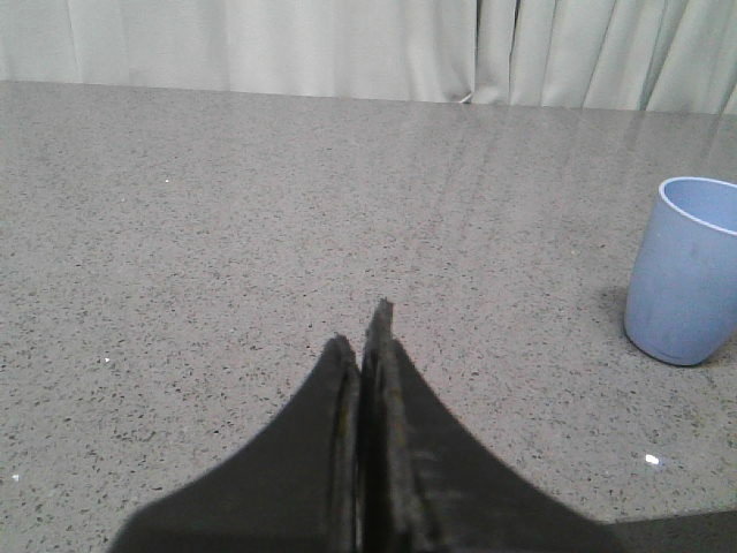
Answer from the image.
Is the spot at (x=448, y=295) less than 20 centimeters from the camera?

No.

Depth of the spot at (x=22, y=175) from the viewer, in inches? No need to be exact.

Approximately 20 inches.

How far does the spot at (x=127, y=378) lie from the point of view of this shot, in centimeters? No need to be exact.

Roughly 32 centimeters.

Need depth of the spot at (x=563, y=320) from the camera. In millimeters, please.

The camera is 400 millimeters from the spot at (x=563, y=320).

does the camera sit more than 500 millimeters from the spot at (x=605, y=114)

Yes.

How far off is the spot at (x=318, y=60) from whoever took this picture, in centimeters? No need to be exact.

Looks like 76 centimeters.

